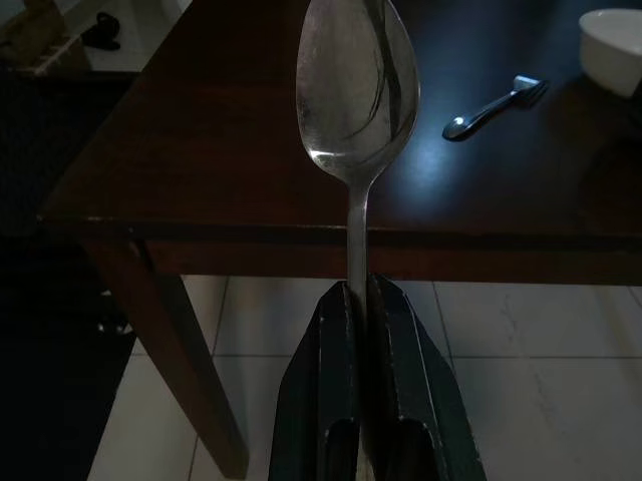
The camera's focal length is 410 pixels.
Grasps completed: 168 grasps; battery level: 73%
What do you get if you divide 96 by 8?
Dividing 96 by 8 gives 12.
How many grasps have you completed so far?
I've completed 168 grasps.
distance from camera to the spoon @ x=358, y=120? A rough figure will do. Use a full sentence.
The picture puts the spoon @ x=358, y=120 at a depth of 12 centimeters.
Distance of the surface at x=323, y=94 relative to the surface at x=325, y=406? A rough figure will do. Use a full sentence.
The actual distance between the surface at x=325, y=406 and the surface at x=323, y=94 is close to 9 centimeters.
Check which of the surface at x=278, y=428 and the surface at x=203, y=348 is farther from the camera. Use a full sentence.
Of the pair the surface at x=278, y=428 and the surface at x=203, y=348, the one farther out is the surface at x=203, y=348.
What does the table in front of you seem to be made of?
Dark-stained wood.
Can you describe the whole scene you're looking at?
I'm in a dimly lit room, facing a dark brown table that stands on a pale tiled floor. My gripper is holding a spoon upright, and a fork and a white bowl are on the table.
